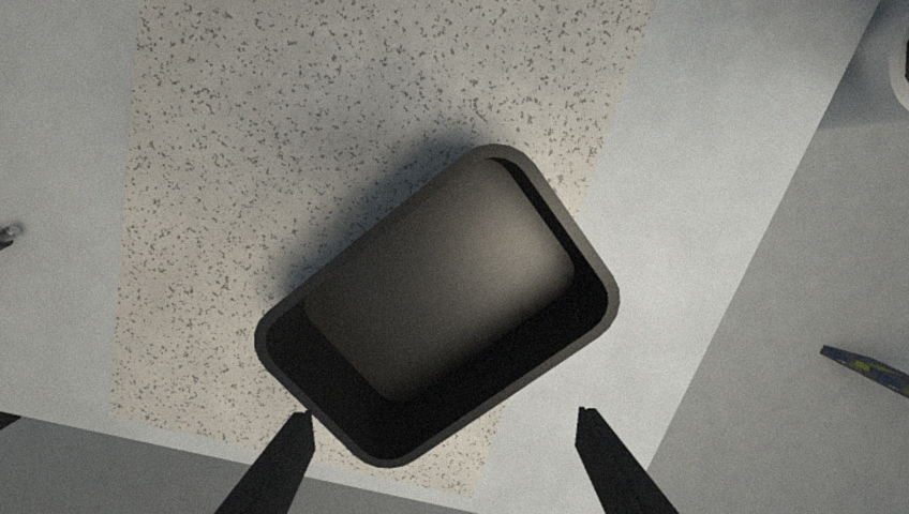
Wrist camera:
To line the gripper up with the bin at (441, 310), it needs to move 0.4 cm left.
To line the gripper up with point (698, 193), it needs to move 18.9 cm right.
To line the gripper up with point (385, 319), it needs to move 4.8 cm left.
